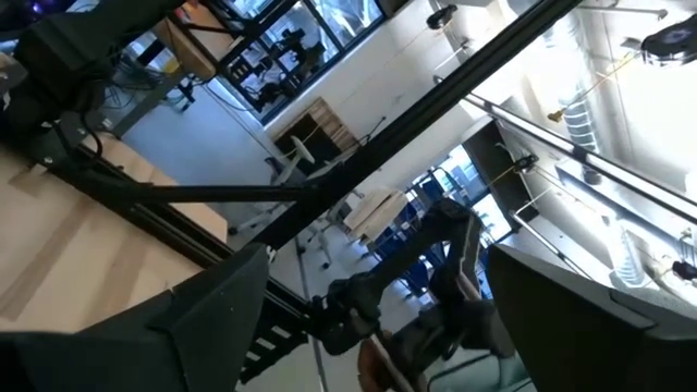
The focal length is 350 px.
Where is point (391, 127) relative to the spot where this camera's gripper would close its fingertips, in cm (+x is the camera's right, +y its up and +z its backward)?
(5.5, 13.3, -45.6)

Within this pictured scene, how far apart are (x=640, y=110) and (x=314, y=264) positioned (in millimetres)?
3085

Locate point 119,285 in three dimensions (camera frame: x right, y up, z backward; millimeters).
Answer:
(-288, -108, -435)

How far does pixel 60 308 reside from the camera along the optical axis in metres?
0.359

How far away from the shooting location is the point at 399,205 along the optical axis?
11.498 feet

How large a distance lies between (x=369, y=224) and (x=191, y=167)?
5.510 ft

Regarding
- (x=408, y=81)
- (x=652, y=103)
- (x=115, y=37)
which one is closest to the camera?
(x=115, y=37)

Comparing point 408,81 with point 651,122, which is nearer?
point 651,122

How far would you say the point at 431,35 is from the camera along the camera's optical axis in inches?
167.56

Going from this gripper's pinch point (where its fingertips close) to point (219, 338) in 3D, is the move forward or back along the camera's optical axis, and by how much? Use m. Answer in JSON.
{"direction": "back", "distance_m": 0.035}

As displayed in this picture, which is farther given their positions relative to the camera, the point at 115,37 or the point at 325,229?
the point at 325,229

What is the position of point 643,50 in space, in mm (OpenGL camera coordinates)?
(1970, 1002, -2351)

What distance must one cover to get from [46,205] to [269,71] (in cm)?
182.1

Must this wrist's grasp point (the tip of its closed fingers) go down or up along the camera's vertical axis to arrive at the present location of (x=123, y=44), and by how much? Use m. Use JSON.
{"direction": "up", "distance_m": 0.215}

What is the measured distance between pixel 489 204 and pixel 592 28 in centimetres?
251.7

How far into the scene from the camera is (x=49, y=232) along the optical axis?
0.404m

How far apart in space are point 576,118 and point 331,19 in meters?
2.811

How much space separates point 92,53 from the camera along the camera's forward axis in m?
0.407

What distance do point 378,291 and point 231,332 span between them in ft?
2.238

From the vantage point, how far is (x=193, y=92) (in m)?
3.547

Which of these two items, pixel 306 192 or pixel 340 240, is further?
pixel 340 240

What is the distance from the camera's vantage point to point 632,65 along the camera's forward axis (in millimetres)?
2751

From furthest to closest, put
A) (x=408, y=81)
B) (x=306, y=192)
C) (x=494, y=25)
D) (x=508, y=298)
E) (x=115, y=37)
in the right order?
1. (x=408, y=81)
2. (x=494, y=25)
3. (x=306, y=192)
4. (x=115, y=37)
5. (x=508, y=298)

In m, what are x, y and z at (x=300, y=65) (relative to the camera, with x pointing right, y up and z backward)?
(-0.309, 0.812, -2.140)

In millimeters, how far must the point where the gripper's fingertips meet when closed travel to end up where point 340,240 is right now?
3911

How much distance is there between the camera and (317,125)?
14.555 ft

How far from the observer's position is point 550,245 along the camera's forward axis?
4.871 metres
